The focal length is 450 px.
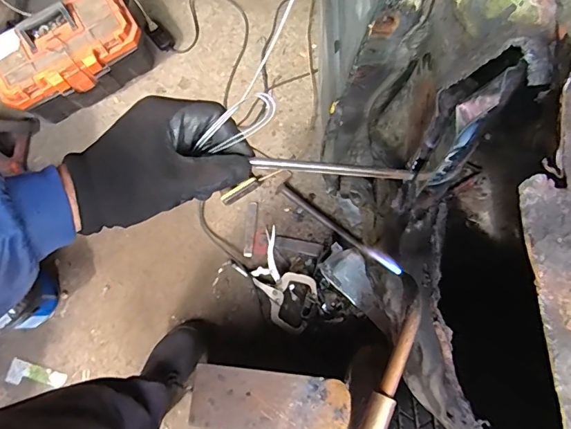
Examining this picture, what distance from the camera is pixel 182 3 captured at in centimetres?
139.1

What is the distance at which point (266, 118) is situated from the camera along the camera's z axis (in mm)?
1296

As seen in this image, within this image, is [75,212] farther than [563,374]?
Yes

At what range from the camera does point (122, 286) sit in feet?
4.030

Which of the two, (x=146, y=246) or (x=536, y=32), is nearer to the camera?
(x=536, y=32)

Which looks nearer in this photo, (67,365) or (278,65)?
(67,365)

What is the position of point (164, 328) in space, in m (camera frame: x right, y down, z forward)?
(-0.328, 0.307, 1.202)

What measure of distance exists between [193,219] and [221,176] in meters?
0.923

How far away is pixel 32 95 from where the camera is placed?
1158 millimetres

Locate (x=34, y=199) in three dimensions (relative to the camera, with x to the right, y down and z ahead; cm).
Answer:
(-17.9, -1.1, 31.7)

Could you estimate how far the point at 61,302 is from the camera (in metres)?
1.220

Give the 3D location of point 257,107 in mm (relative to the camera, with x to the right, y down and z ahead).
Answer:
(-82, -311, 1297)

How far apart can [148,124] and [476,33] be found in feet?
0.743

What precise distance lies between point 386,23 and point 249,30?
3.781 feet

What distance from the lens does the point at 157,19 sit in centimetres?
136.2

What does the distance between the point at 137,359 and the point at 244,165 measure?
1.002m

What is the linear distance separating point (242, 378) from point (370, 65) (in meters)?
0.745

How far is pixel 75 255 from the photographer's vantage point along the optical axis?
1.240 meters

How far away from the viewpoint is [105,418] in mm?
756

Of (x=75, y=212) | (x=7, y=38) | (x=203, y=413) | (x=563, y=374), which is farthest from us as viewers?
(x=7, y=38)

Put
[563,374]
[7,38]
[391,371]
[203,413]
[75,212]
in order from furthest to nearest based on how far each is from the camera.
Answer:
[7,38], [203,413], [75,212], [391,371], [563,374]

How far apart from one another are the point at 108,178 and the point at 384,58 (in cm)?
23.2

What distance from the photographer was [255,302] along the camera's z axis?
3.914 feet
